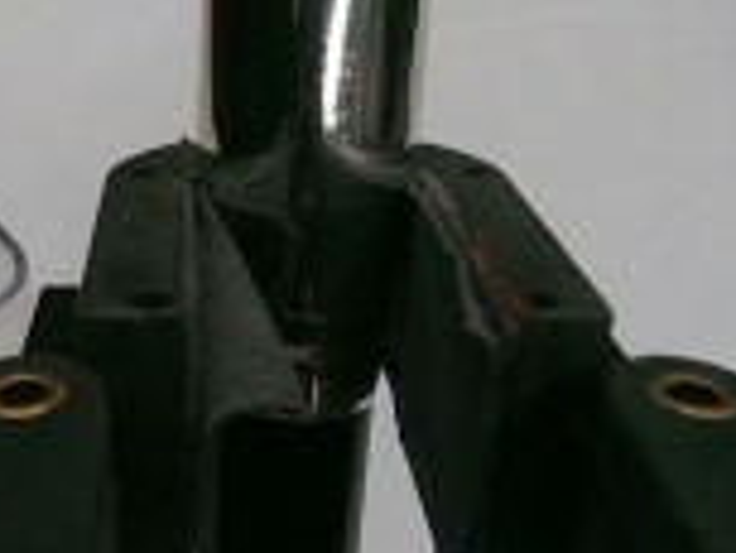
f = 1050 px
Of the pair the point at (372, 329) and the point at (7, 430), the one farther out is the point at (372, 329).
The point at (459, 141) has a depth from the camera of 0.319 m.
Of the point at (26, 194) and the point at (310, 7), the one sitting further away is the point at (26, 194).
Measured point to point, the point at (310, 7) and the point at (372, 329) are 0.030 m apart.
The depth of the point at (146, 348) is 0.075 m.
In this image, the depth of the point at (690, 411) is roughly 0.075 m.
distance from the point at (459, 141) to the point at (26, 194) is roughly 0.129 m
